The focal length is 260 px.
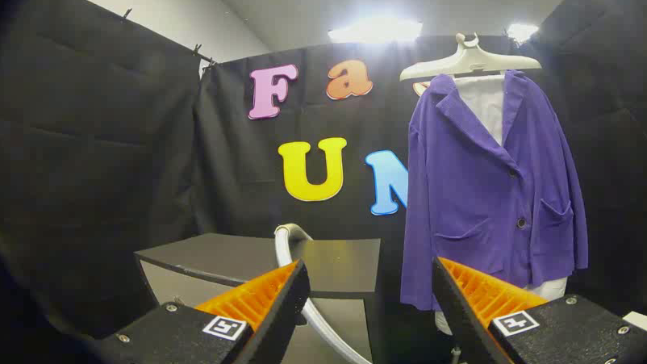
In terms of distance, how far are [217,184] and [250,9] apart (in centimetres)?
242.4

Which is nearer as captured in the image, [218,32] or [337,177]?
[337,177]

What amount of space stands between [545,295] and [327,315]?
0.470m

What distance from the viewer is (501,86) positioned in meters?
0.479

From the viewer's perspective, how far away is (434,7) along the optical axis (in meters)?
2.242

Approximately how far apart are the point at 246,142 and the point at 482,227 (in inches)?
41.54

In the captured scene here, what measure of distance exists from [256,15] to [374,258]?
10.307 feet

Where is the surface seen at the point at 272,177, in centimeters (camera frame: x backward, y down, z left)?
(-117.2, -2.1, 23.1)

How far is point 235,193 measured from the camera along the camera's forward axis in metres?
1.177

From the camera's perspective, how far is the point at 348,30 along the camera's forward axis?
9.371ft

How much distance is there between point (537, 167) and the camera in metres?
0.420

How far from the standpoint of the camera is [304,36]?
119.61 inches

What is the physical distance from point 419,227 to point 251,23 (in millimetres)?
3241

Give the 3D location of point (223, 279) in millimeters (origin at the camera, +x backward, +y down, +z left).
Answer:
(-431, 207, 188)

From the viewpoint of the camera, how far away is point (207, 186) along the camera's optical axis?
1.195 m

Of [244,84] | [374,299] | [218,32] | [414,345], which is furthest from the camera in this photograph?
[218,32]

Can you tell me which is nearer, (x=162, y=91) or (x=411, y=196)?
(x=411, y=196)

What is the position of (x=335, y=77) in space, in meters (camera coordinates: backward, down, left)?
(-1.200, -0.580, -0.045)

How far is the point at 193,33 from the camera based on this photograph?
1.699 metres

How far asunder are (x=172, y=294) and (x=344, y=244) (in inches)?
16.64

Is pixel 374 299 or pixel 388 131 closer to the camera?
pixel 374 299

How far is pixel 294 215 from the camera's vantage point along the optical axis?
3.719ft

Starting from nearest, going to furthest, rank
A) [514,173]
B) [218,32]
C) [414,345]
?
1. [514,173]
2. [414,345]
3. [218,32]
